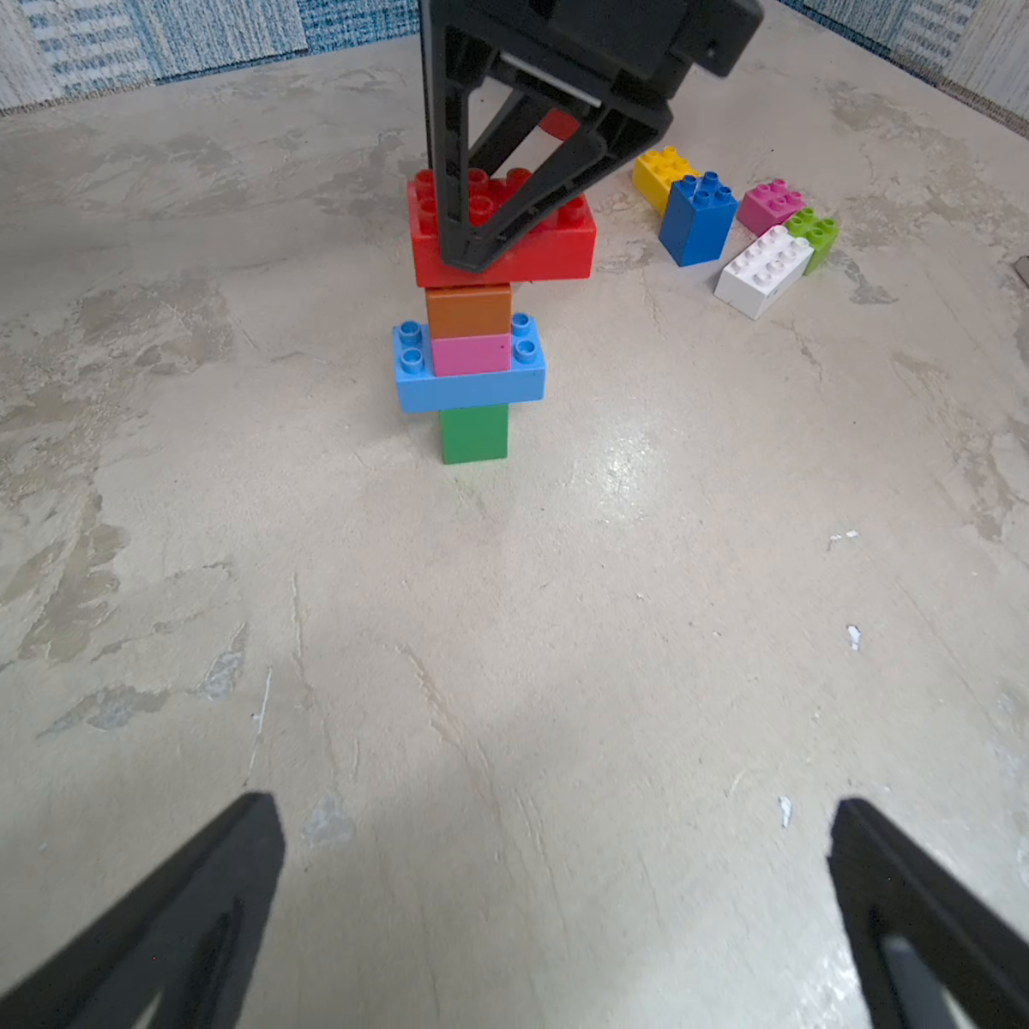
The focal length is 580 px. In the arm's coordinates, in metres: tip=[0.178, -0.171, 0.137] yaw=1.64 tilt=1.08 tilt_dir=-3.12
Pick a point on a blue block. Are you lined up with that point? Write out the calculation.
Blue block: pixel (700, 212)
Going straight down, the gripper lands at: (535, 879)
Gap right in the picture ~ 0.091 m
Gap up in the picture ~ 0.324 m
Picture right, in the arm's axes = (cos(yaw), sin(yaw)) = (cos(1.64), sin(1.64)) = (-0.069, 0.998)
Picture up, in the arm's axes = (-sin(yaw), cos(yaw)) = (-0.998, -0.069)
Move = gap right * picture right + gap up * picture up = 0.091 * (-0.069, 0.998) + 0.324 * (-0.998, -0.069) = (-0.330, 0.068) m
New position = tip + move = (0.178, -0.171) + (-0.330, 0.068) = (-0.152, -0.103) m
Distance to move = sqrt((-0.330)**2 + 0.068**2) = 0.337 m
Lined up (within 0.02 m)? 0.337 >= 0.02, so no
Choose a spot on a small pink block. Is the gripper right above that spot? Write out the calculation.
Small pink block: pixel (465, 355)
Going straight down, the gripper lands at: (535, 879)
Gap right in the picture ~ -0.035 m
Gap up in the picture ~ 0.161 m
Picture right, in the arm's axes = (cos(yaw), sin(yaw)) = (cos(1.64), sin(1.64)) = (-0.069, 0.998)
Picture up, in the arm's axes = (-sin(yaw), cos(yaw)) = (-0.998, -0.069)
Move = gap right * picture right + gap up * picture up = -0.035 * (-0.069, 0.998) + 0.161 * (-0.998, -0.069) = (-0.158, -0.046) m
New position = tip + move = (0.178, -0.171) + (-0.158, -0.046) = (0.020, -0.217) m
Distance to move = sqrt((-0.158)**2 + (-0.046)**2) = 0.165 m
Lined up (within 0.02 m)? 0.165 >= 0.02, so no
